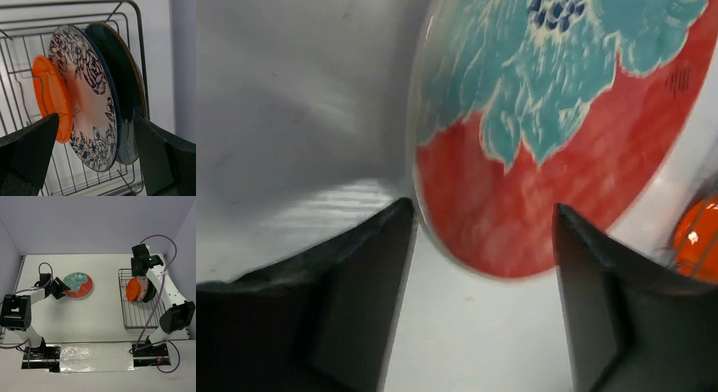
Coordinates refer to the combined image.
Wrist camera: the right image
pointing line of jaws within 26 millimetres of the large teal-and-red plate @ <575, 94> no
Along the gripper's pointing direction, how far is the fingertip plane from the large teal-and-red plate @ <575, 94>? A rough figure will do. 8 centimetres
